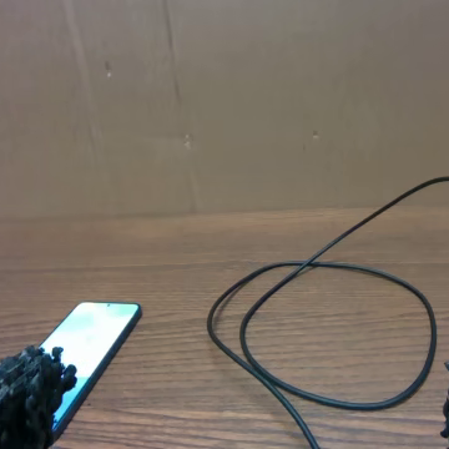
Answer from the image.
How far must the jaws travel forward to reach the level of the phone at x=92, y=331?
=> 24.2 cm
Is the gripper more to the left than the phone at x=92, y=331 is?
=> nope
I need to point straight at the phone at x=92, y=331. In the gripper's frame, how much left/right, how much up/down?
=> left by 16.4 cm, then down by 18.9 cm
